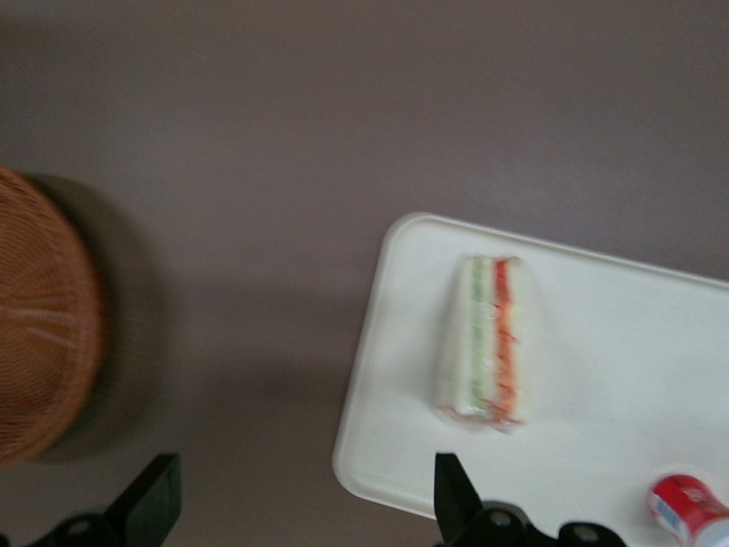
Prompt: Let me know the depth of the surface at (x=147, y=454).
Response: 0.442 m

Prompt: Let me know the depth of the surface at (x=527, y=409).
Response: 0.385 m

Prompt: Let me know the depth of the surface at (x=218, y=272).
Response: 0.418 m

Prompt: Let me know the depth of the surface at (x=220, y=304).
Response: 0.421 m

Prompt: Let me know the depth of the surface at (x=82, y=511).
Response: 0.457 m

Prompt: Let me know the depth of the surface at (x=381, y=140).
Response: 0.389 m

